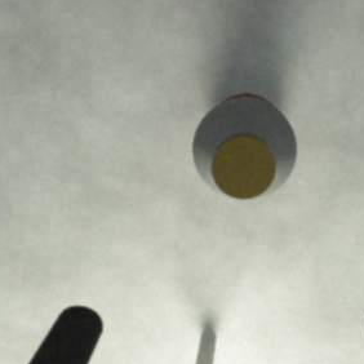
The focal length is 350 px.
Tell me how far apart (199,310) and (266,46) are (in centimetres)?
25.4

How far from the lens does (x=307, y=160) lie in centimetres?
29.2

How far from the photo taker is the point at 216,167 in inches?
6.35

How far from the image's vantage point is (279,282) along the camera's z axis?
32.8 cm

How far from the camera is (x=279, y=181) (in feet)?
0.635

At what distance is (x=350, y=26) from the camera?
25.6 cm

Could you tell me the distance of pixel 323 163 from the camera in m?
0.290

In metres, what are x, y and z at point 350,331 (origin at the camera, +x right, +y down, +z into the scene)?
(0.165, 0.147, 0.329)

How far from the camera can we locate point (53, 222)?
353mm

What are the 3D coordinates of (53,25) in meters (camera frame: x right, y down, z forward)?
(-0.105, -0.130, 0.301)

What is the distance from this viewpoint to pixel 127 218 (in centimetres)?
33.8

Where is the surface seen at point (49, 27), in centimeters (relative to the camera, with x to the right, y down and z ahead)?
(-10.8, -12.8, 30.2)

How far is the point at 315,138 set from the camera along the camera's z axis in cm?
28.5
